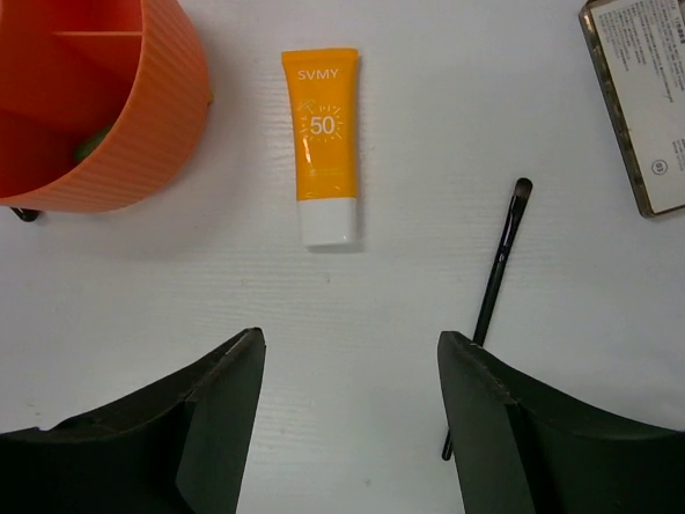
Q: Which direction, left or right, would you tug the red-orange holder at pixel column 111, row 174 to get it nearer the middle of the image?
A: right
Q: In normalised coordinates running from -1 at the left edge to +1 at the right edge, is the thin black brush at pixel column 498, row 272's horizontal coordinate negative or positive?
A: positive
